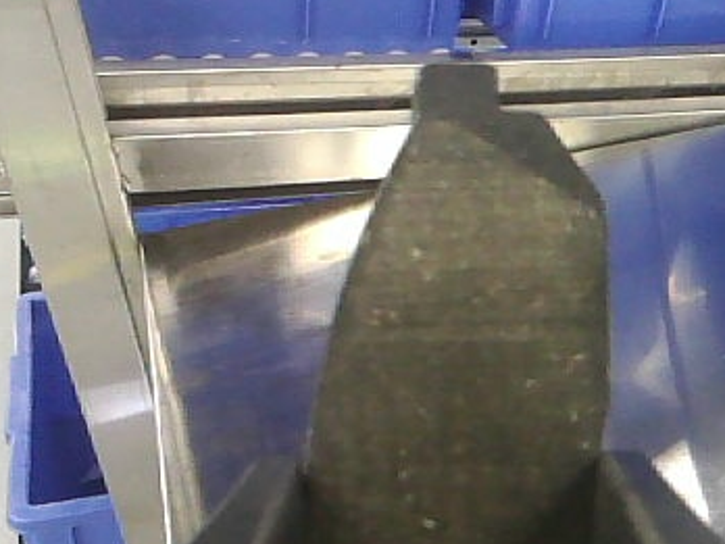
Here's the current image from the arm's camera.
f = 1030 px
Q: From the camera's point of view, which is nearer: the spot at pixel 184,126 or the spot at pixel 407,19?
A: The spot at pixel 184,126.
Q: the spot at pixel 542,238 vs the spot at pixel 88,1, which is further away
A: The spot at pixel 88,1.
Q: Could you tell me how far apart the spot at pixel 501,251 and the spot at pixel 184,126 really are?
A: 580 millimeters.
